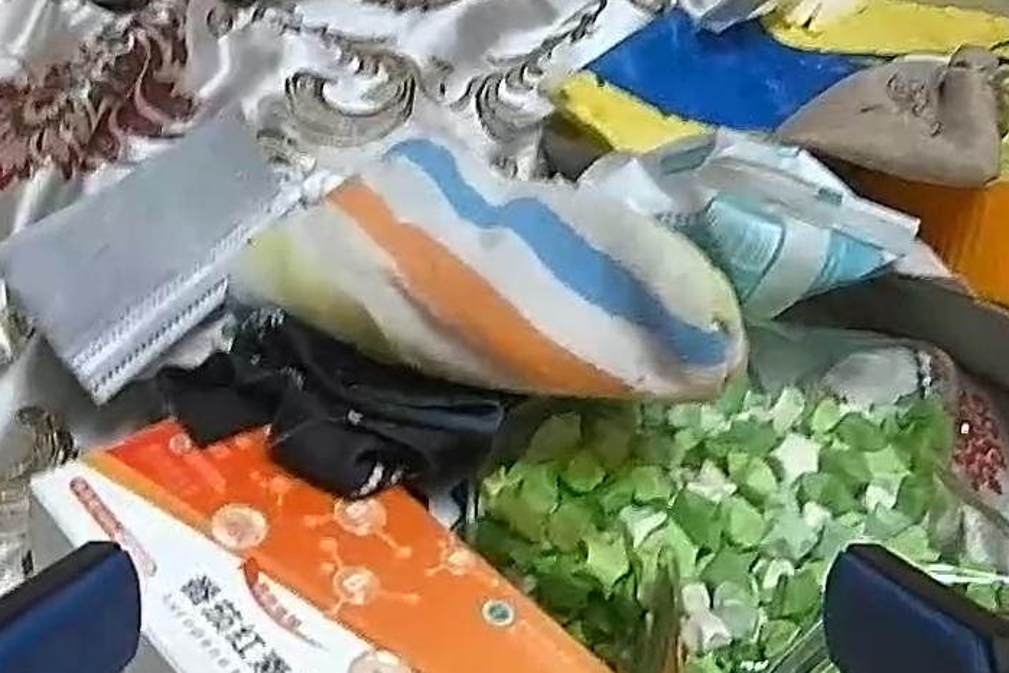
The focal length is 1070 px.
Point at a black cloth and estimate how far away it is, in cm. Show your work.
Location: (328, 412)
Edges: (196, 364), (484, 467)
Span in the image = sqrt((484 - 196)^2 + (467 - 364)^2) = 306 px
Real span ≈ 7.9 cm
Depth = focal length * real span / span in the image = 1070 * 7.9 / 306 = 27.6 cm
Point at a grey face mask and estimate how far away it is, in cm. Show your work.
Location: (147, 275)
Edges: (110, 184), (213, 313)
Span in the image = sqrt((213 - 110)^2 + (313 - 184)^2) = 165 px
Real span ≈ 4.6 cm
Depth = focal length * real span / span in the image = 1070 * 4.6 / 165 = 29.8 cm
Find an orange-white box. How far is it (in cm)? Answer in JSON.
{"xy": [357, 621], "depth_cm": 22.0}
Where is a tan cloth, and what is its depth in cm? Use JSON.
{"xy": [920, 116], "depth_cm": 33.0}
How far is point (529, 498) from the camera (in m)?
0.259
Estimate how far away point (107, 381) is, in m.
0.273
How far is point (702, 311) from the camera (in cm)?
22.0
